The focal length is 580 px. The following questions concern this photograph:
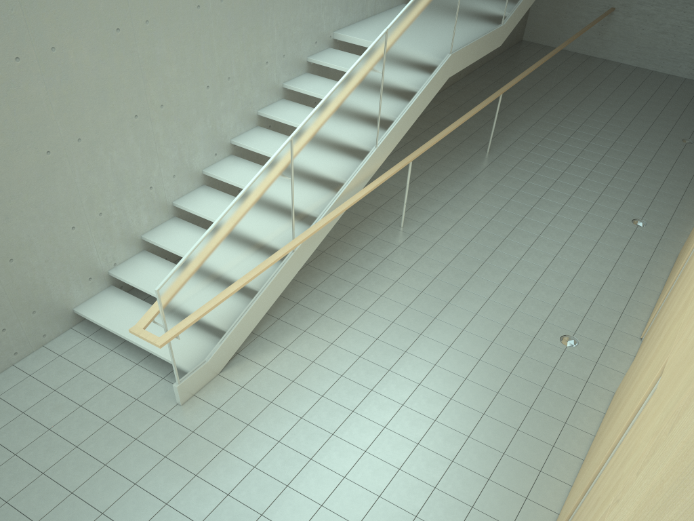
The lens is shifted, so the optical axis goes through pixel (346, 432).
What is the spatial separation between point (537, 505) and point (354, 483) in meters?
1.44

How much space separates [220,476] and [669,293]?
4.45 metres

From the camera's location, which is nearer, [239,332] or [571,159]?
[239,332]

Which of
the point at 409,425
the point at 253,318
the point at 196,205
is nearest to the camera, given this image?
the point at 409,425

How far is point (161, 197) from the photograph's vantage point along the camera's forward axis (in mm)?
5812

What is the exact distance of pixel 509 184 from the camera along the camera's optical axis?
316 inches

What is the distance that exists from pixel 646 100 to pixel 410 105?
693 cm

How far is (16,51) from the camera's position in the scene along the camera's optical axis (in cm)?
409

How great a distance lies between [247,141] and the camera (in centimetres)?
628

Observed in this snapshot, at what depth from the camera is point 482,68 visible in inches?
440

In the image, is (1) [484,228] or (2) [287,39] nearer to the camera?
(2) [287,39]

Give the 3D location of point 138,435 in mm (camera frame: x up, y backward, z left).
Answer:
(-23, -4734, 1714)

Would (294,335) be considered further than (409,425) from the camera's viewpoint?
Yes

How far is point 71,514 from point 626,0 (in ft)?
44.6

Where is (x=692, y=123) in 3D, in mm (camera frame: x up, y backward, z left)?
(5298, -9875, -5934)

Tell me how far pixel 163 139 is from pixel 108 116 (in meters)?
0.67

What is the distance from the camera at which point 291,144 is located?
472 centimetres

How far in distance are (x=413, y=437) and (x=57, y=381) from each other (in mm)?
3165

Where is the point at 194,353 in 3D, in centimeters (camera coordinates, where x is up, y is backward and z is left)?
(67, -484, 128)

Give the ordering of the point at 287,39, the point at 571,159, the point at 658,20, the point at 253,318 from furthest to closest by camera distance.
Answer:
the point at 658,20
the point at 571,159
the point at 287,39
the point at 253,318

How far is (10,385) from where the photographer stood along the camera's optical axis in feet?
16.5

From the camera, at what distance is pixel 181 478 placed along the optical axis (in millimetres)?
4478

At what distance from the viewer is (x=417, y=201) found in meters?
7.58
